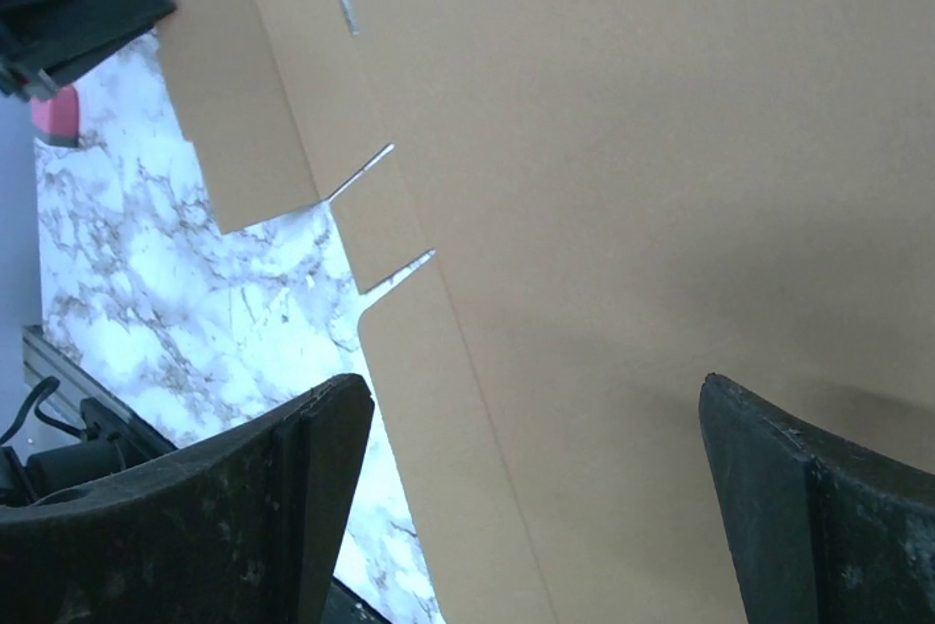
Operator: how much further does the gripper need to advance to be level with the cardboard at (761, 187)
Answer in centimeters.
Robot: 7.0 centimeters along the approach axis.
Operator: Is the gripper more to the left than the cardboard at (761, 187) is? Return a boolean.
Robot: true
